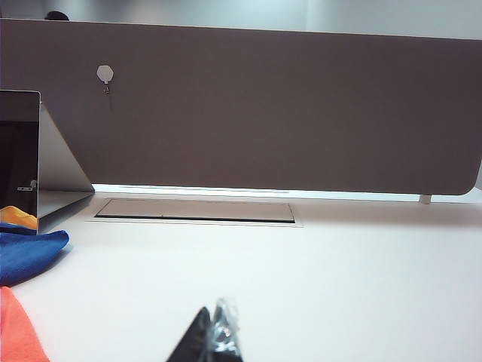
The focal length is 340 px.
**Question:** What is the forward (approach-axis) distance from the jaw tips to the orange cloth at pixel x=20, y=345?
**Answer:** 12.2 cm

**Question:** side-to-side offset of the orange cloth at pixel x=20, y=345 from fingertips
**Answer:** left: 20.1 cm

